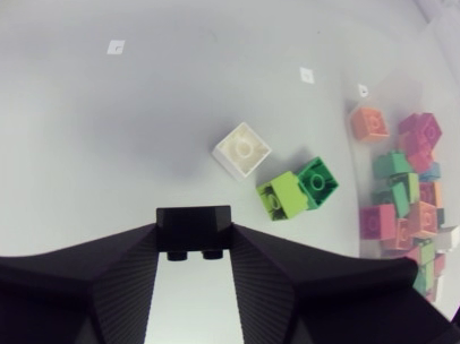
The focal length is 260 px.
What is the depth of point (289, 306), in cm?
4.4
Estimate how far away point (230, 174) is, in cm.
20.8
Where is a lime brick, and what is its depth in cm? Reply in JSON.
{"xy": [286, 195], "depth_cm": 17.6}
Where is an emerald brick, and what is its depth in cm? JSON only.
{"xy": [320, 181], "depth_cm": 19.6}
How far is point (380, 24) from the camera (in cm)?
31.6
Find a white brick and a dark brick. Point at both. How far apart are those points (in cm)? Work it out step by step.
White brick: pixel (241, 149), depth ≈ 19.1 cm
Dark brick: pixel (195, 231), depth ≈ 10.0 cm
Difference across the image ≈ 5.0 cm
Depth difference = 19.1 - 10.0 = 9.1 cm
Distance = √(difference across the image² + depth difference²) = √(5.0² + 9.1²) = 10.4 cm
